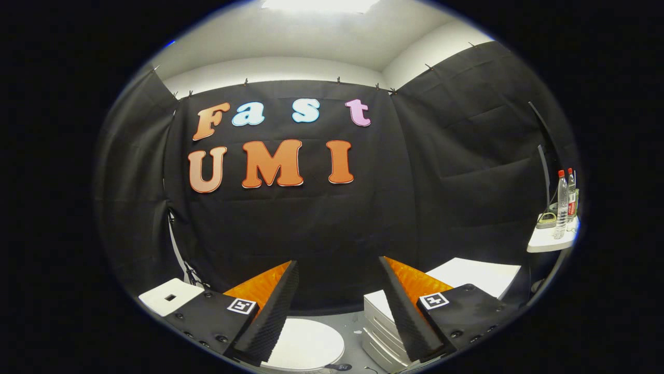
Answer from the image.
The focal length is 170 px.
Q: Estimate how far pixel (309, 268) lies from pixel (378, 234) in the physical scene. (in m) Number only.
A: 0.611
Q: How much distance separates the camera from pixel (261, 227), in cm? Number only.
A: 105.2
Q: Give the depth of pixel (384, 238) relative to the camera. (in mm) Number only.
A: 1230
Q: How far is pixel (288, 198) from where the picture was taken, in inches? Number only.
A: 42.8
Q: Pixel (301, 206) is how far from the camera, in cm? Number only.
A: 110.6
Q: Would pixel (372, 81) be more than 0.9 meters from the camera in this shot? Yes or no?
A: yes
